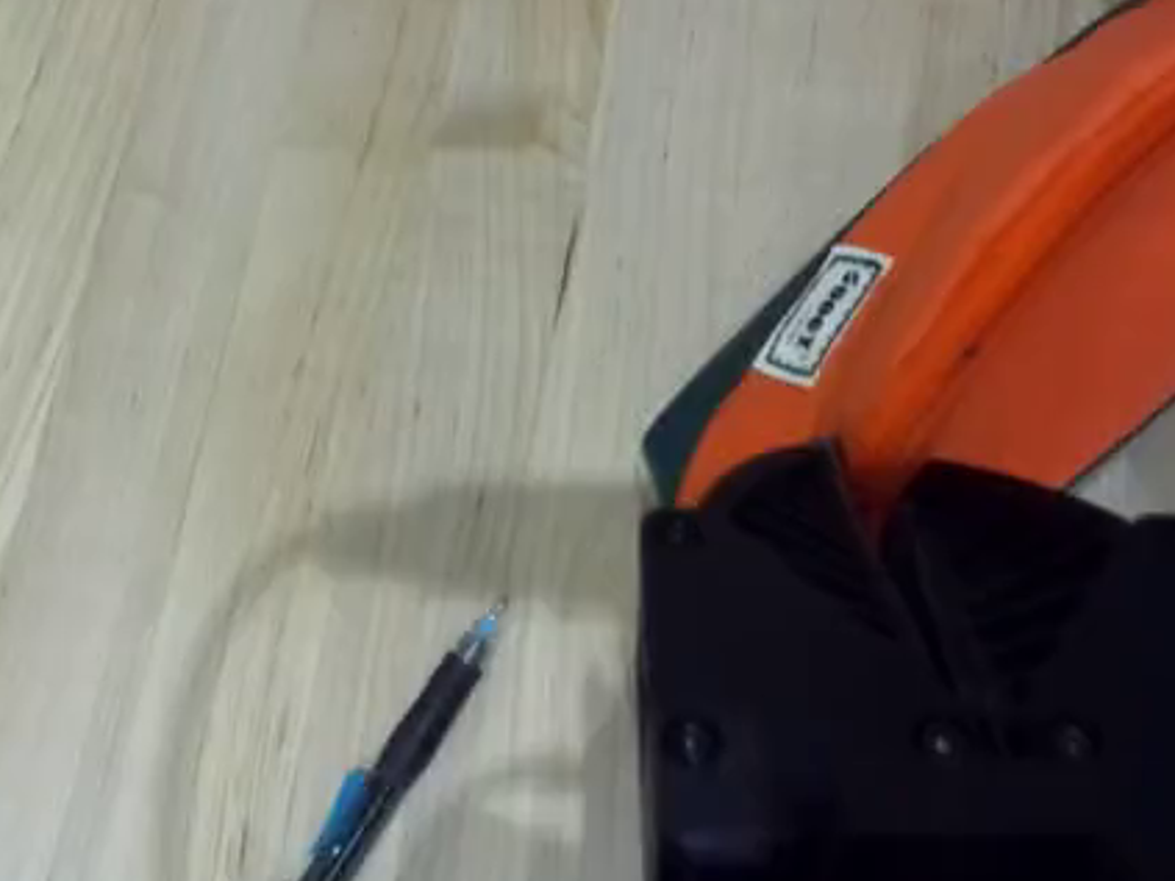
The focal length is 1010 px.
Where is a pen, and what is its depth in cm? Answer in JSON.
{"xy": [373, 787], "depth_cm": 25.6}
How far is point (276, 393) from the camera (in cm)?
28.5
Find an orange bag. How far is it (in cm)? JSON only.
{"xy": [1059, 268], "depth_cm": 20.4}
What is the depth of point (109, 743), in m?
0.265
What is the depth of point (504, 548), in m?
0.273
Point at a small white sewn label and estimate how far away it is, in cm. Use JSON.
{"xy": [793, 354], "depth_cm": 21.8}
